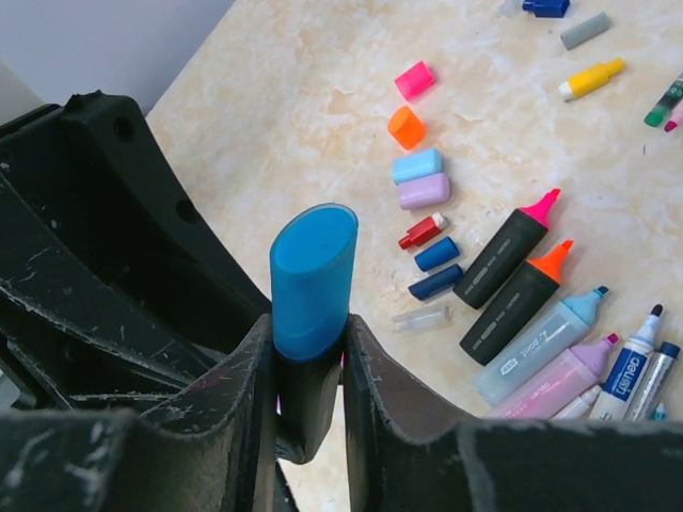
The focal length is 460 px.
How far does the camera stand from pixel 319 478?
14.24 inches

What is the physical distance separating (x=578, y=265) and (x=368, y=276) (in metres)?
0.16

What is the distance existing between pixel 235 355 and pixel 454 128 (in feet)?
1.11

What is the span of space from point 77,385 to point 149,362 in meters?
0.04

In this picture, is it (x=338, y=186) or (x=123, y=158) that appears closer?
(x=123, y=158)

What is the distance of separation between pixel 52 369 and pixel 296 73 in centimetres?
46.9

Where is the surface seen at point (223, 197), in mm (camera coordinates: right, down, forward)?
(-140, -69, 542)

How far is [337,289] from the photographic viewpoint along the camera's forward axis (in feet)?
0.34

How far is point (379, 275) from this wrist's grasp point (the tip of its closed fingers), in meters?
0.24

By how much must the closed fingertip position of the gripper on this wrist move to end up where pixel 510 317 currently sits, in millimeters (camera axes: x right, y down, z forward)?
(120, 19, 158)

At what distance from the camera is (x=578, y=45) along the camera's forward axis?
1.155ft

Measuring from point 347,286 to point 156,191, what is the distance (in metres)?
0.08

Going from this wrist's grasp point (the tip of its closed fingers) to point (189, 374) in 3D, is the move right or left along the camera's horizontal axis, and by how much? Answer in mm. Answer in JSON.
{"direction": "left", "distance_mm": 35}

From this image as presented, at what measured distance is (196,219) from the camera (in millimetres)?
161

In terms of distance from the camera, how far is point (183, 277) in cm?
16.0

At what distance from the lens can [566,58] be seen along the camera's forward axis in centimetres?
35.5

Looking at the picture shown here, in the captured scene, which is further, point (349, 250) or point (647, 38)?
point (647, 38)

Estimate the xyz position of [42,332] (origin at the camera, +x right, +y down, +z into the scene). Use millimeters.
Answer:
(-89, 23, 133)

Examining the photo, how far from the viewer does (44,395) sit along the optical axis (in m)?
0.15

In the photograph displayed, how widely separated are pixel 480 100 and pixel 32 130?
13.33 inches

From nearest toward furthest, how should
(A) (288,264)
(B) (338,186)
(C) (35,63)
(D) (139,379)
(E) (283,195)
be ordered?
(A) (288,264) < (D) (139,379) < (B) (338,186) < (E) (283,195) < (C) (35,63)

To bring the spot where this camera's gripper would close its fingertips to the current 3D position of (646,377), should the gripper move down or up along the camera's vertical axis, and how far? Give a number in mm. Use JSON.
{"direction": "down", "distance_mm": 46}

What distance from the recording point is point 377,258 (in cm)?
39.5

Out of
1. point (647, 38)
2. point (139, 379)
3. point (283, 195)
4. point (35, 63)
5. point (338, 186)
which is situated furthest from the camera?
point (35, 63)

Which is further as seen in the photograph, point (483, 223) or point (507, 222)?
point (483, 223)

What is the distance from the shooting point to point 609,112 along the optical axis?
1.063 feet

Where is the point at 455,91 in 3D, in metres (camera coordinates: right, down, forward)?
(0.098, -0.143, 0.403)
